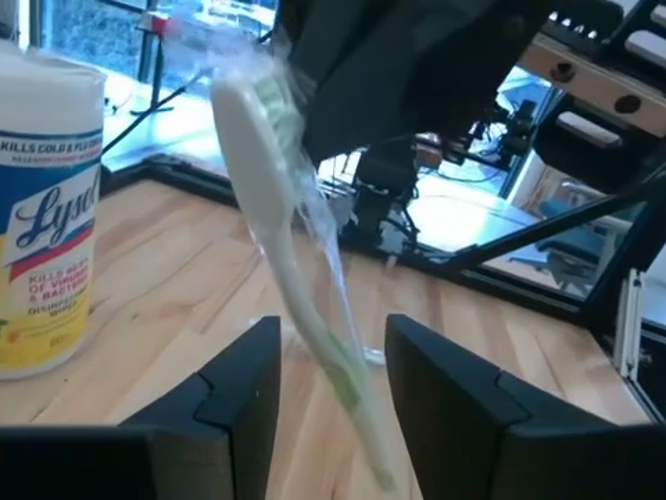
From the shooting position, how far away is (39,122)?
0.24m

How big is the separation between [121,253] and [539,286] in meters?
0.61

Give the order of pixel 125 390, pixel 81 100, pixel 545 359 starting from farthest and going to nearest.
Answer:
pixel 545 359 > pixel 125 390 > pixel 81 100

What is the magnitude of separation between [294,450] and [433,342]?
0.27m

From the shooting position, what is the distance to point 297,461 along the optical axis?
31.8 centimetres

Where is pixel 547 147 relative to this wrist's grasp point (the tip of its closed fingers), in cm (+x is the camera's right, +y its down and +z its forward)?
(7.1, -5.5, 4.8)

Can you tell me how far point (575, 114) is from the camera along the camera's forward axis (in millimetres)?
151

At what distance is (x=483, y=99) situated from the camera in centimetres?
13.4

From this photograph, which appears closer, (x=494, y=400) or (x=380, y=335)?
(x=494, y=400)

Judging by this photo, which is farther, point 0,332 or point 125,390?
point 125,390

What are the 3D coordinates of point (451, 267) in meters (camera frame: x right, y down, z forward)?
(0.177, 0.026, 0.696)

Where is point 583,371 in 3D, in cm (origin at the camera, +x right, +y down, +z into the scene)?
(30.5, 14.9, 57.0)

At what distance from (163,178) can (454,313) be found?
19.50 inches

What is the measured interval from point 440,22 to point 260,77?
0.167 ft

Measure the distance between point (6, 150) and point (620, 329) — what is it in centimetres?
71.0

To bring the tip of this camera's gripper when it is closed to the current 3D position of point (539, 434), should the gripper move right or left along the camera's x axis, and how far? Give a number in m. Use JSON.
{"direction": "right", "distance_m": 0.023}

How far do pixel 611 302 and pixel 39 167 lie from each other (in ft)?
2.35

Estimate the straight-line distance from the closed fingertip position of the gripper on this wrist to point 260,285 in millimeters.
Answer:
421

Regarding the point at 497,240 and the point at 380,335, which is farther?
the point at 497,240

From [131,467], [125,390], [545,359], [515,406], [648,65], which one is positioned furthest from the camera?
[545,359]

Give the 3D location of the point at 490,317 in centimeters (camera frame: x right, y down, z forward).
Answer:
(21.3, 9.2, 62.8)

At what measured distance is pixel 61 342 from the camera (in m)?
0.31

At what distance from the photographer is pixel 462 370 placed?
3.02 inches

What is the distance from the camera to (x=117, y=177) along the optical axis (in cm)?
64.3

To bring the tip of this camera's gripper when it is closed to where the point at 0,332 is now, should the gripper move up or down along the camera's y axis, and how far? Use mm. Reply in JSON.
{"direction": "down", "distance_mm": 34}

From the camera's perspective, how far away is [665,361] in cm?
67.8

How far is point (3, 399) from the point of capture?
0.28 metres
